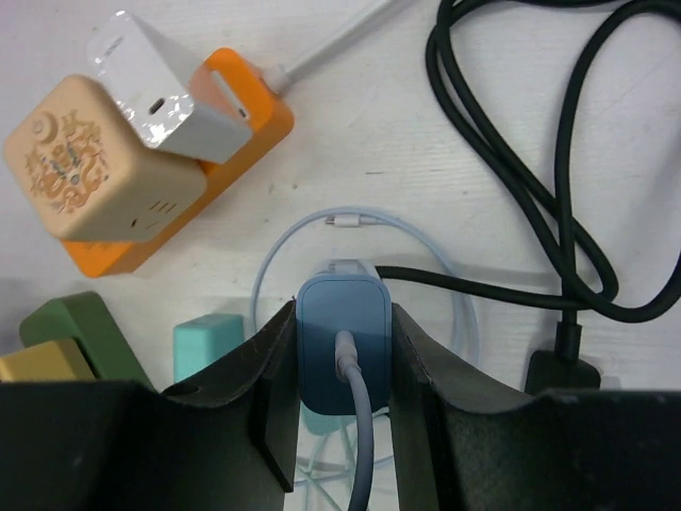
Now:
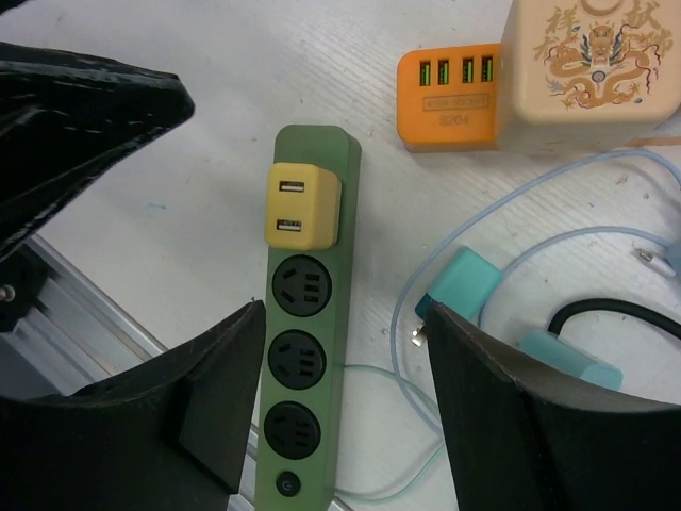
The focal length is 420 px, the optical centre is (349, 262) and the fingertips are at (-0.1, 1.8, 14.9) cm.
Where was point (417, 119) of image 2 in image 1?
[89, 257]
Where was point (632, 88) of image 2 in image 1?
[97, 172]
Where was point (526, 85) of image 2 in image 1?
[42, 217]
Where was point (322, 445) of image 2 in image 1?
out of view
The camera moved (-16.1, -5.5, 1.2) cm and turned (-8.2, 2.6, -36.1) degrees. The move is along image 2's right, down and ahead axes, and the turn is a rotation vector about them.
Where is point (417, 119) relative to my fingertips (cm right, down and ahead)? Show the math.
Same point in image 1: (89, 257)
Lens distortion: small
With the camera's turn undone = (89, 257) rotated by (8.2, -2.6, 36.1) degrees = (128, 29)
Shift in x = 128 - 417 = -289 px
Pixels from centre = 128 - 349 = -221 px
Depth = (focal length × move right - pixels from centre × move ahead) / shift = (420 × (-16.1) - (-221) × 1.2) / (-289) = (-6762 - (-265.2)) / (-289) = -6496.8 / (-289) = 22.5 cm
Right of the camera = (x - centre x) × depth / focal length = (417 - 349) × 22.5 / 420 = 3.6 cm
Down from the camera = (y - centre y) × depth / focal length = (119 - 262) × 22.5 / 420 = -7.7 cm
Offset = (right, down, depth) - fingertips = (3.6, -7.7, 22.5) - (-0.1, 1.8, 14.9) = (3.7, -9.5, 7.6) cm
Would the fingertips close on that exact spot? no
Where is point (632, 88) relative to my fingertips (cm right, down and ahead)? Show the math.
Same point in image 1: (97, 172)
Lens distortion: small
With the camera's turn undone = (97, 172) rotated by (8.2, -2.6, 36.1) degrees = (185, -46)
Shift in x = 185 - 632 = -447 px
Pixels from centre = 185 - 349 = -164 px
Depth = (focal length × move right - pixels from centre × move ahead) / shift = (420 × (-16.1) - (-164) × 1.2) / (-447) = (-6762 - (-196.8)) / (-447) = -6565.2 / (-447) = 14.7 cm
Right of the camera ≈ 10.1 cm
Down from the camera ≈ -6.2 cm
Offset = (right, down, depth) - fingertips = (10.1, -6.2, 14.7) - (-0.1, 1.8, 14.9) = (10.2, -8.0, -0.2) cm
Would the fingertips close on that exact spot? no
